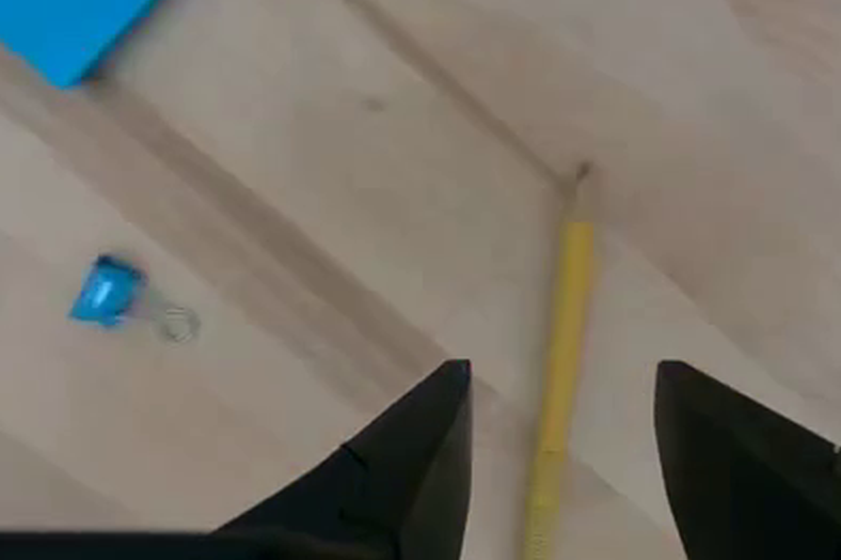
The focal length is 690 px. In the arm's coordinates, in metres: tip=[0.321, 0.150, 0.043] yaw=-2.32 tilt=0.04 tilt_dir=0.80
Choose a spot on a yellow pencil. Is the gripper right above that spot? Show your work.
Yellow pencil: at (553, 377)
Where the gripper would land: (548, 273)
Error right in the picture: about 0.003 m
Error up in the picture: about -0.025 m
Picture right, in the arm's axes = (cos(yaw), sin(yaw)) = (cos(-2.32), sin(-2.32)) = (-0.681, -0.732)
Picture up, in the arm's axes = (-sin(yaw), cos(yaw)) = (0.732, -0.681)
Move = error right * picture right + error up * picture up = 0.003 * (-0.681, -0.732) + (-0.025) * (0.732, -0.681) = (-0.020, 0.015) m
Goal = tip + move = (0.321, 0.150) + (-0.020, 0.015) = (0.301, 0.165) m
Length of the move = sqrt((-0.020)^2 + 0.015^2) = 0.025 m
Lined up (within 0.02 m)? 0.025 >= 0.02, so no
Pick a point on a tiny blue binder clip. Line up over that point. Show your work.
Tiny blue binder clip: at (114, 291)
Where the gripper would land: (548, 273)
Error right in the picture: about -0.098 m
Error up in the picture: about -0.004 m
Picture right, in the arm's axes = (cos(yaw), sin(yaw)) = (cos(-2.32), sin(-2.32)) = (-0.681, -0.732)
Picture up, in the arm's axes = (-sin(yaw), cos(yaw)) = (0.732, -0.681)
Move = error right * picture right + error up * picture up = -0.098 * (-0.681, -0.732) + (-0.004) * (0.732, -0.681) = (0.064, 0.074) m
Goal = tip + move = (0.321, 0.150) + (0.064, 0.074) = (0.385, 0.224) m
Length of the move = sqrt(0.064^2 + 0.074^2) = 0.098 m
Already lined up (within 0.02 m)? 0.098 >= 0.02, so no
